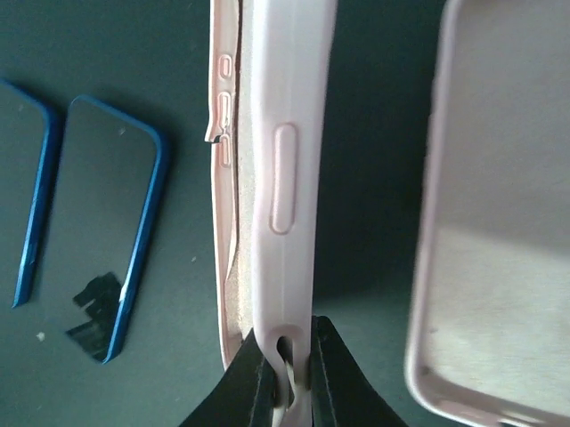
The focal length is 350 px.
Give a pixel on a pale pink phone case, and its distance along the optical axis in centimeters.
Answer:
[285, 179], 5.7 centimeters

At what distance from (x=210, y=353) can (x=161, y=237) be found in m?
0.066

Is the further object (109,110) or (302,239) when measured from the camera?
(109,110)

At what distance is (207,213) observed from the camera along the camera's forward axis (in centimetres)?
17.1

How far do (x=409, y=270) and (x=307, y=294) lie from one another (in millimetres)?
83

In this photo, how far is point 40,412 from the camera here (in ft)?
0.841

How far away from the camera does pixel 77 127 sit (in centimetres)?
19.2

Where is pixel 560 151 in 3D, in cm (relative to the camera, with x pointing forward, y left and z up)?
(10.8, -8.7, 2.0)

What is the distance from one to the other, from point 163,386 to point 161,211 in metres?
0.102

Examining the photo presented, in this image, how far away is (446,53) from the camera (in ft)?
0.387

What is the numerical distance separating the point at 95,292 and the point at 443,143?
19.8 centimetres

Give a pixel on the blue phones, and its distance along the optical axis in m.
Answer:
(111, 222), 0.190 m

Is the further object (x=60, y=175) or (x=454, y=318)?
(x=60, y=175)

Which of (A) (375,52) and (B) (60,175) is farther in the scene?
(B) (60,175)

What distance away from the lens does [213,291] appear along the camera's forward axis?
0.575 feet

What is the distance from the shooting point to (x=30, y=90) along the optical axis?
216mm

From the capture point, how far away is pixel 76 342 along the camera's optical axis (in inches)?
8.60

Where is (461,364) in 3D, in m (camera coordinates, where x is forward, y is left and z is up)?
(0.127, -0.066, -0.055)

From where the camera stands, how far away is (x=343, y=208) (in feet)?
0.463
